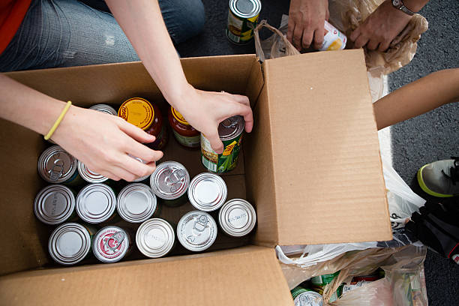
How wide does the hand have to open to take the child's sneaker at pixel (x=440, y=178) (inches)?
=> 3.7 in.
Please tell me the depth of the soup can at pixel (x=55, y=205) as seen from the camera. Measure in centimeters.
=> 60.6 cm.
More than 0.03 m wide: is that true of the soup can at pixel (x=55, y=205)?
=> Yes.
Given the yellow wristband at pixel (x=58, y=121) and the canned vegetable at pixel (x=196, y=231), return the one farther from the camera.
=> The canned vegetable.
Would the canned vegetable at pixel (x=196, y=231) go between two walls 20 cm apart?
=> Yes.
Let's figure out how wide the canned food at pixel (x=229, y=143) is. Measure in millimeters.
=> 72 mm.
